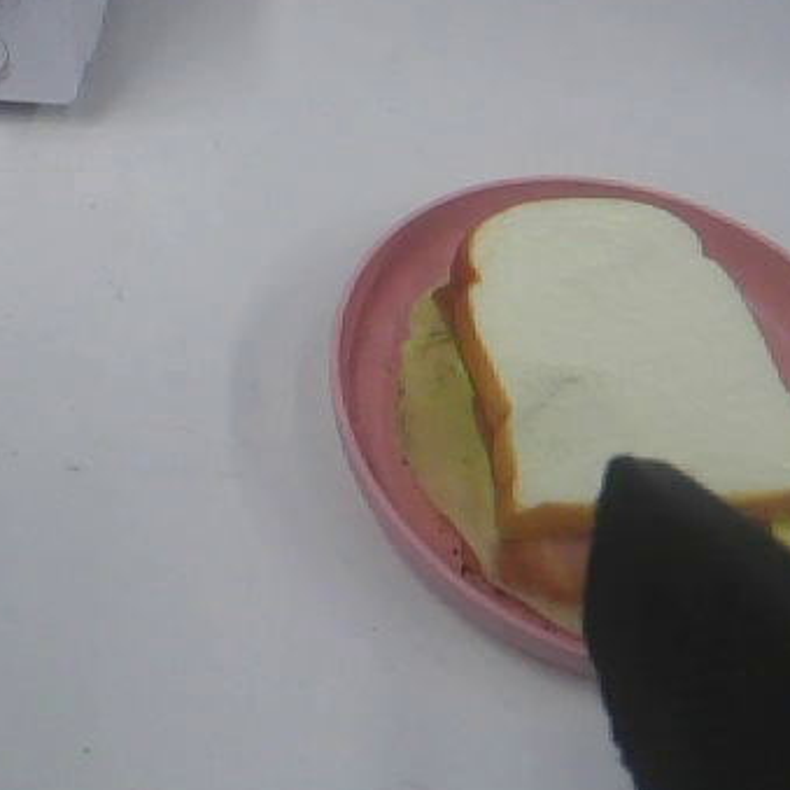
Fingertips: closer than 20 in to the sandwich at (x=583, y=336)? Yes or no?
yes
